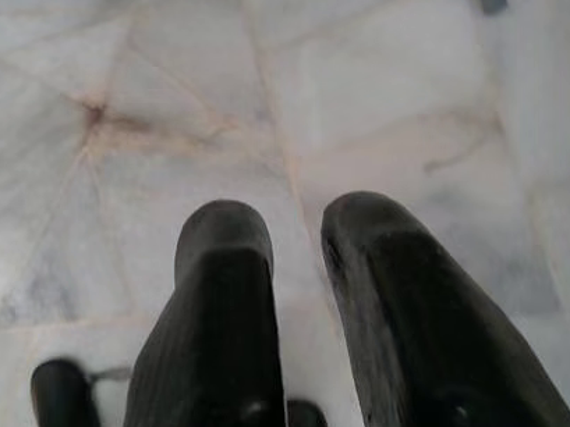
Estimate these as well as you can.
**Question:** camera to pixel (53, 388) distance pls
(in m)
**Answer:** Approx. 0.635 metres

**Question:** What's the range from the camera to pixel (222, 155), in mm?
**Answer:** Approx. 692 millimetres

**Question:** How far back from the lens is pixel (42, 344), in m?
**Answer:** Approx. 0.666 metres

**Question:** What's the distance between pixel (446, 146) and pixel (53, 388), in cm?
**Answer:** Approx. 54.5 centimetres

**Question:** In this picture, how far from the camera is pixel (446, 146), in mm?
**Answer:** Approx. 688 millimetres

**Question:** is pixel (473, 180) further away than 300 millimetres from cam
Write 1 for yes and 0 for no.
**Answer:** 1

